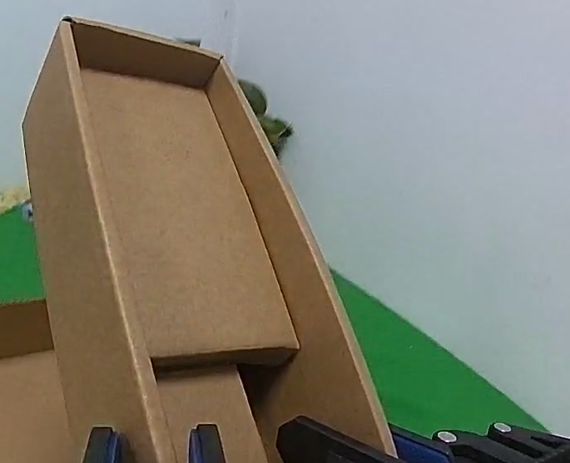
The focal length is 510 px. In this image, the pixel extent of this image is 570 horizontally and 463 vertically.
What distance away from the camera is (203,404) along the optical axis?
0.163 metres

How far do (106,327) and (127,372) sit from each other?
0.060ft

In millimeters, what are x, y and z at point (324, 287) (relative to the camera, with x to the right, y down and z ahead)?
(14, 20, 187)

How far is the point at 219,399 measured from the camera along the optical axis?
168 mm

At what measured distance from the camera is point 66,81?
6.78 inches

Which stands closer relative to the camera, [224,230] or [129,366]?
[129,366]

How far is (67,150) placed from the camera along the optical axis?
166mm

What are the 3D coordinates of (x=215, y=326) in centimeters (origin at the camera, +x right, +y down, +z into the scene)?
(-2.4, 3.3, 17.4)

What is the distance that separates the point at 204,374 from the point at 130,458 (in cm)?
5.5

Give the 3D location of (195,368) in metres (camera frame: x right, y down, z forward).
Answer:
(-0.030, 0.047, 0.170)

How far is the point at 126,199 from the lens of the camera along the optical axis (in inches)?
7.20

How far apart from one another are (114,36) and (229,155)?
7.5 centimetres

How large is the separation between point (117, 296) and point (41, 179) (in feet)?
0.278

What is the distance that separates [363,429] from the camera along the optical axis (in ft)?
0.526

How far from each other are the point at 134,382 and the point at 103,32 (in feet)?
0.517

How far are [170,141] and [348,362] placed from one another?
117 mm

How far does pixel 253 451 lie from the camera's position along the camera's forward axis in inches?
6.47

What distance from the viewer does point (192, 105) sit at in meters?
0.236

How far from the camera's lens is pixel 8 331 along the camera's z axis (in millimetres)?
434
